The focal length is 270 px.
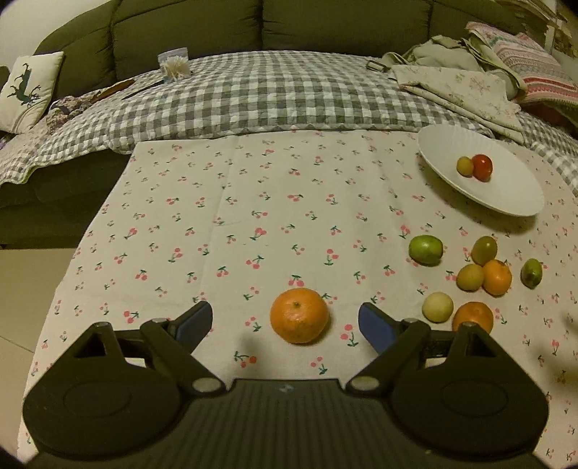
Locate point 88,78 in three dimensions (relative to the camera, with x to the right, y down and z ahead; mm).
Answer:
(-767, -639, 683)

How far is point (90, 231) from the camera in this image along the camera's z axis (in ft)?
0.929

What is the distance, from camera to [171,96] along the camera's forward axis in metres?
0.399

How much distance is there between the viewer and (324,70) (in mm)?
454

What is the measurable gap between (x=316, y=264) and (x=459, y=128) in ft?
1.132

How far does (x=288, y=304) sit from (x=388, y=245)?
4.92 inches

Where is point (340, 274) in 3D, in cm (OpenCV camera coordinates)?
(4.8, 2.8, 23.2)

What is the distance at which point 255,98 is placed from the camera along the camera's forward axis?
0.391 m

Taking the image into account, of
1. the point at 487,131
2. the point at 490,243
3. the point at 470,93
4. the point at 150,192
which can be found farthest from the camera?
the point at 470,93

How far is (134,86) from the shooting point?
61.3cm

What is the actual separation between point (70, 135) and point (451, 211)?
71.4cm

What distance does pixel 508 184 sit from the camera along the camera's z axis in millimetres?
291

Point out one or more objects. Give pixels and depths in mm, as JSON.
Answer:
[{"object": "grey checked quilt", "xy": [271, 94], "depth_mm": 393}, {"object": "lone orange", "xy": [299, 315], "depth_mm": 177}]

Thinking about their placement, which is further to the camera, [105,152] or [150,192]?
[105,152]

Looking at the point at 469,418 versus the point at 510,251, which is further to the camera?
the point at 510,251

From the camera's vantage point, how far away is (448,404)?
46 mm

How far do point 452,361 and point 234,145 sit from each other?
0.392 metres

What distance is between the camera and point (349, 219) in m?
0.272
